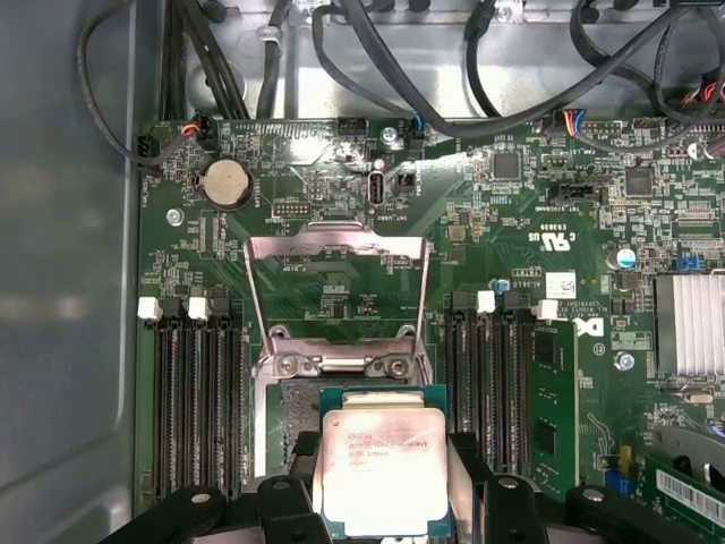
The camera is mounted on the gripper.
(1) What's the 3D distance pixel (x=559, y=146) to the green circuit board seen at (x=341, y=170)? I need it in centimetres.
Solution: 9.7 centimeters.
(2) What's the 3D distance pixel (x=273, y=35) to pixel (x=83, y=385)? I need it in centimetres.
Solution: 17.4 centimeters.
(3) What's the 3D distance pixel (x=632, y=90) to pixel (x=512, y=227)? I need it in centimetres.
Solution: 9.0 centimeters.
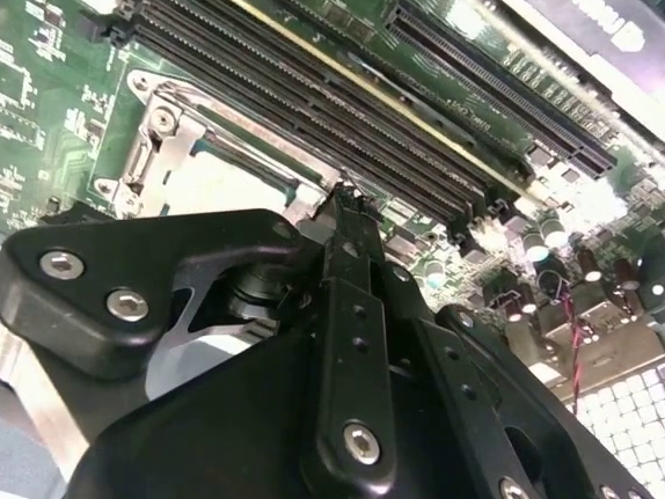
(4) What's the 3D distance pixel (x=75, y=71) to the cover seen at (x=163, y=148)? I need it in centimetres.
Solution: 4.0 centimeters.
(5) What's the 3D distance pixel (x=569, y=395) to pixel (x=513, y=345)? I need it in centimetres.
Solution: 2.9 centimeters.
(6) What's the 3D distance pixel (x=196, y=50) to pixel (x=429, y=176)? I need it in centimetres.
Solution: 9.1 centimeters.
